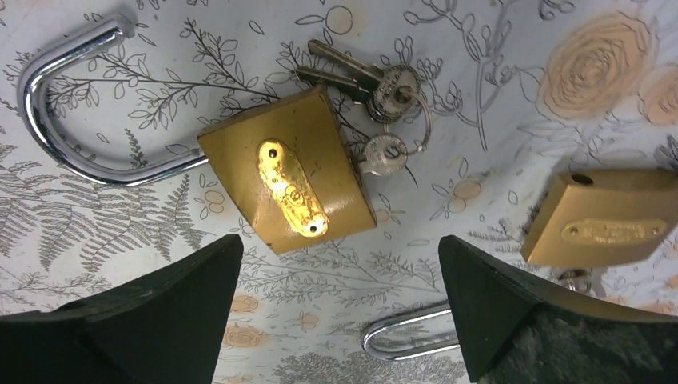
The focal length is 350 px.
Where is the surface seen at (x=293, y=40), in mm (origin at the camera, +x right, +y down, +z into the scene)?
(-17, -53, 117)

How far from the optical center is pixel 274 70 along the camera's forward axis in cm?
12.3

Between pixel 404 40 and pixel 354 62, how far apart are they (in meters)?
0.018

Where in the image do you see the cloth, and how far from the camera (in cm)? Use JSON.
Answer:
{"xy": [480, 49], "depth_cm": 12.1}

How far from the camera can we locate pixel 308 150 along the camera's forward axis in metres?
0.126

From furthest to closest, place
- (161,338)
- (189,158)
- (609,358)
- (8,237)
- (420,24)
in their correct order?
(8,237)
(189,158)
(420,24)
(161,338)
(609,358)

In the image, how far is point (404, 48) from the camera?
0.120 m

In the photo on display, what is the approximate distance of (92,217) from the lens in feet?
0.535

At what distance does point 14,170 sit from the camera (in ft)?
0.475

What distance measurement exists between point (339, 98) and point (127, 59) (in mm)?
75

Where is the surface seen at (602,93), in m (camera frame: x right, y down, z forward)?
(0.101, -0.040, 0.133)

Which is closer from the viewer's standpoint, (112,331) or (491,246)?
(112,331)

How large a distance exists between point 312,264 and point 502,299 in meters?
0.117

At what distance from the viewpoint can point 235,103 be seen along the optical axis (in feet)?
0.427

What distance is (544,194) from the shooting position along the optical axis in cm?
16.5

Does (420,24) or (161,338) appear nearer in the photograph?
(161,338)

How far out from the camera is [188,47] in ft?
0.383

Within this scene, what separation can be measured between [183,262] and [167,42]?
0.073 metres
